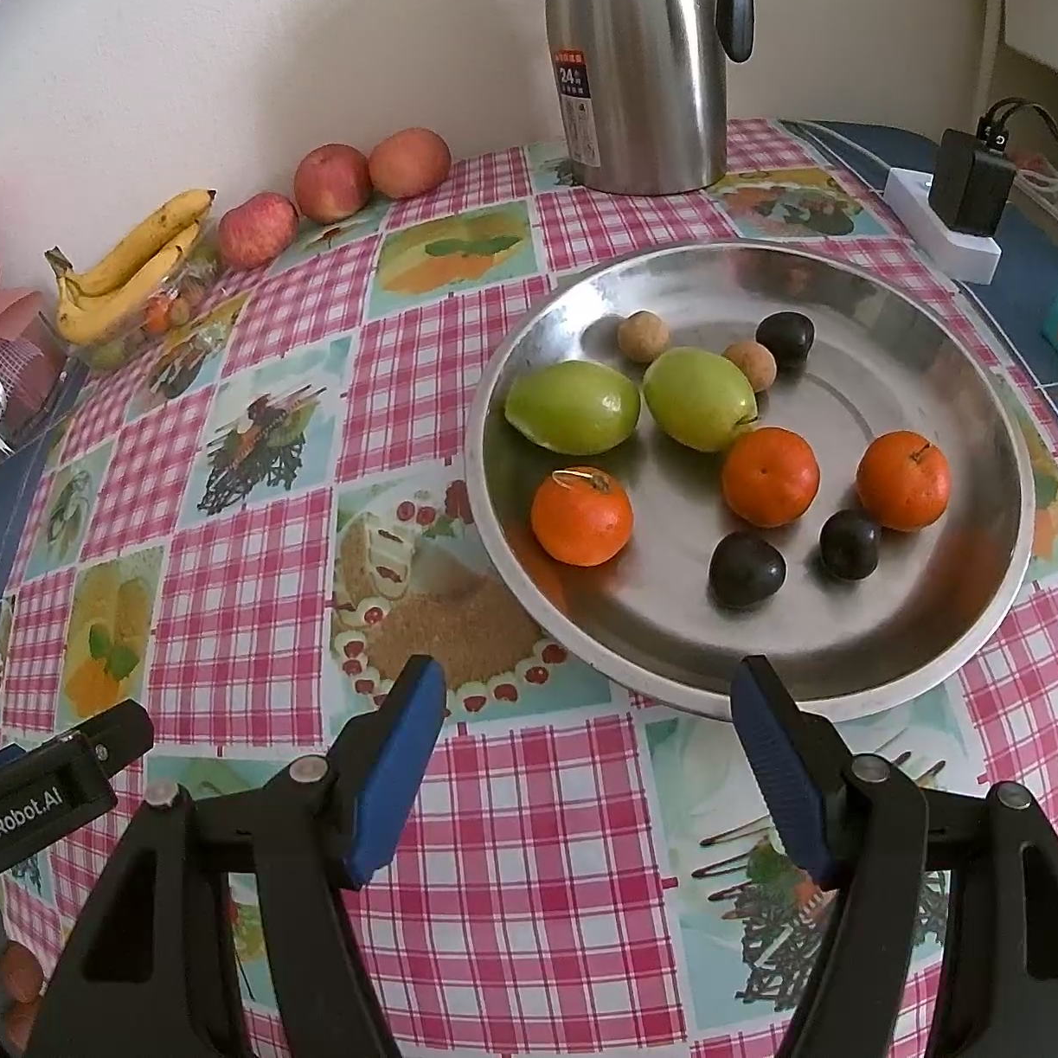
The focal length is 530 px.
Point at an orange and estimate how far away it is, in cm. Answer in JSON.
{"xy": [771, 477], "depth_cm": 18.0}
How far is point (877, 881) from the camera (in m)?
0.048
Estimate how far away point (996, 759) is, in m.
0.139
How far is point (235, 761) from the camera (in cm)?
18.1
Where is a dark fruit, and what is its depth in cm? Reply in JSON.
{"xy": [747, 572], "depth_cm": 17.7}
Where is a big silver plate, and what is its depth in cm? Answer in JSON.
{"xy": [868, 645], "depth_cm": 17.0}
